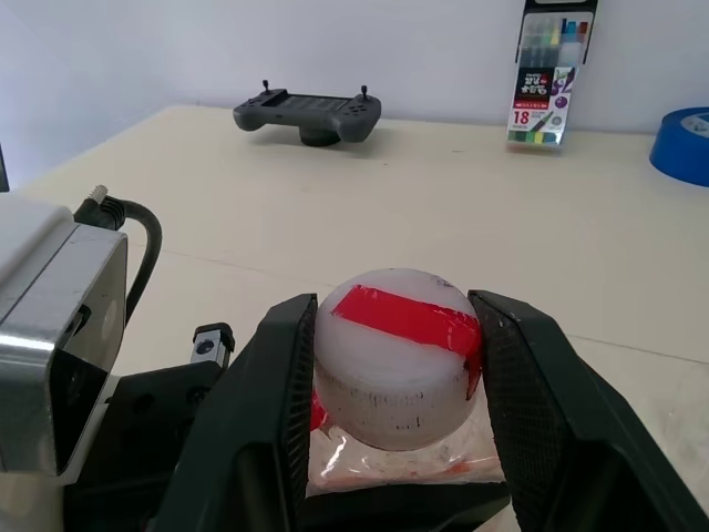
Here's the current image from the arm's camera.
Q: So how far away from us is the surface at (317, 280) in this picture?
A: 15.5 in
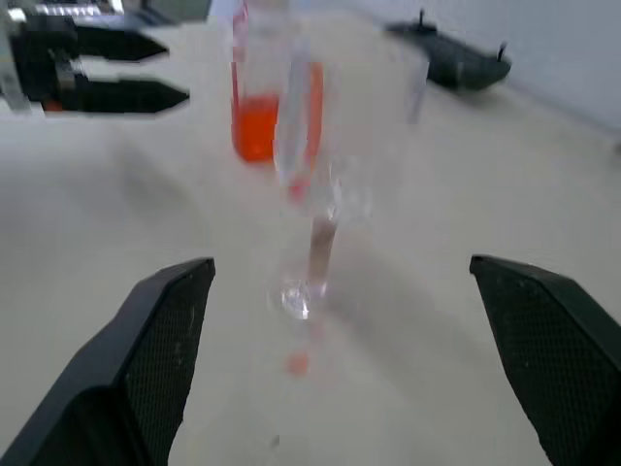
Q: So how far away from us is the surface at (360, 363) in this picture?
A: 9.3 in
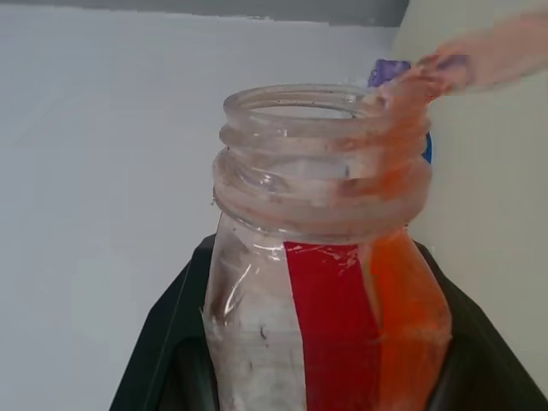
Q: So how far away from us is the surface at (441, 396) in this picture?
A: 2.5 in
